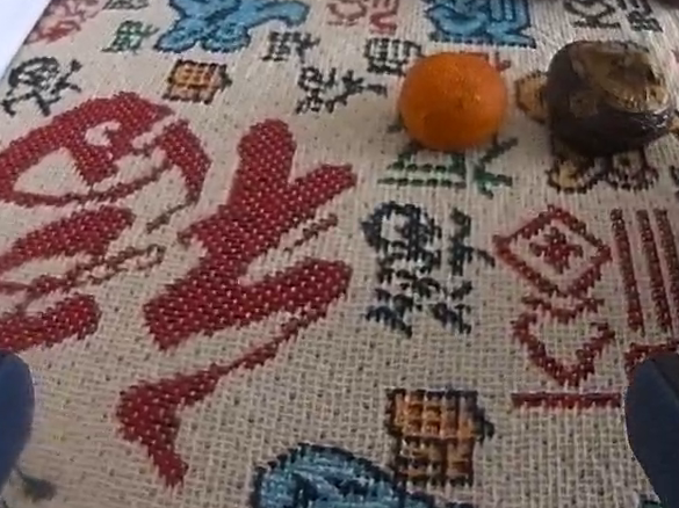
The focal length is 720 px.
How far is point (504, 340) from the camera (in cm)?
16.7
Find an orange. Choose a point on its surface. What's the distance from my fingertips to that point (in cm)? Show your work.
Where the fingertips would meet: at (322, 338), depth ≈ 13.1 cm
Orange: at (453, 99), depth ≈ 20.6 cm
Ahead = object depth - fingertip depth = 20.6 - 13.1 = 7.5 cm
Right of the fingertips ≈ 3.8 cm
Down from the fingertips ≈ -5.0 cm
Distance = √(ahead² + right² + down²) = √(7.5² + 3.8² + (-5.0)²) = 9.8 cm
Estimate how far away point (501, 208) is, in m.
0.200
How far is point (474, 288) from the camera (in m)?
0.180
